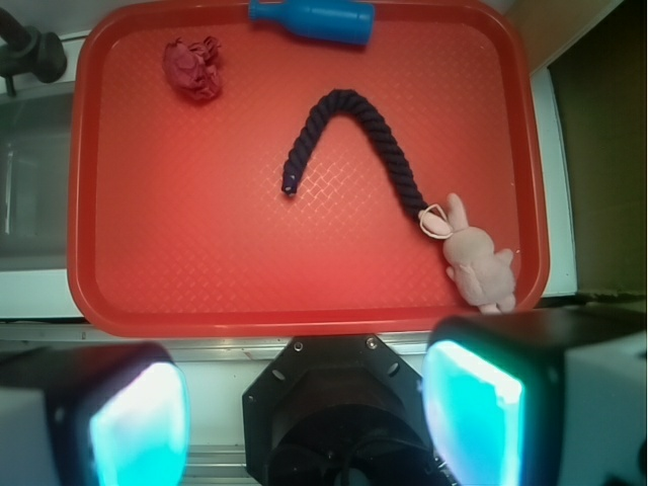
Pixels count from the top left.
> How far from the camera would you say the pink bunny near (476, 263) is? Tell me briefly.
0.286 meters, roughly.
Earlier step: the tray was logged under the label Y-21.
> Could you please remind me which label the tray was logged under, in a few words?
Label Y-21.
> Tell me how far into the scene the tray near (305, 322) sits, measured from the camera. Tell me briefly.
Depth: 0.292 meters.
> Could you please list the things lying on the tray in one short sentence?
There is a bottle-shaped object, a crumpled item, a twisted rope and a plush bunny.
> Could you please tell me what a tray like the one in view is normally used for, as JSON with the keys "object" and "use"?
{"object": "tray", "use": "holding and carrying items"}
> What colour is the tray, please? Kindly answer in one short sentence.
The tray is red.
